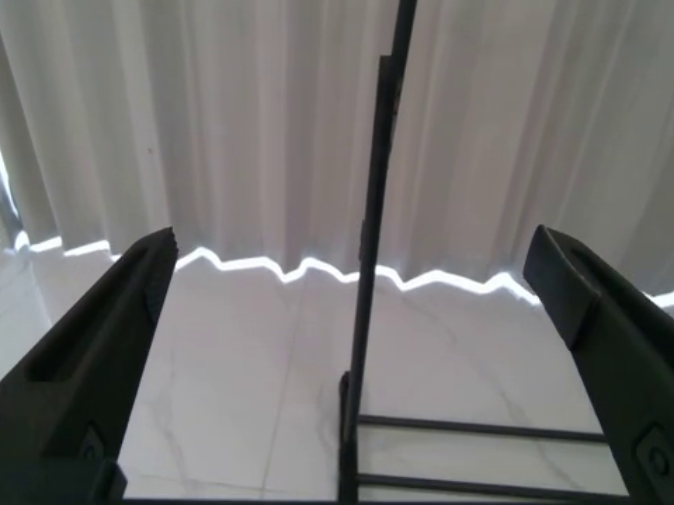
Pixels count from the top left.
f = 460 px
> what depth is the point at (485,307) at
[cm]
Approximately 138.0 centimeters.
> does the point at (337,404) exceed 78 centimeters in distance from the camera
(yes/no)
Yes.
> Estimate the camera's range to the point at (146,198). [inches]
Approximately 50.5 inches.
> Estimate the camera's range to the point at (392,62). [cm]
Approximately 56.3 centimeters.
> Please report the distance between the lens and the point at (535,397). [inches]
Approximately 44.3 inches.
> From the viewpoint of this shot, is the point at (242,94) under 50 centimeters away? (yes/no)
No.
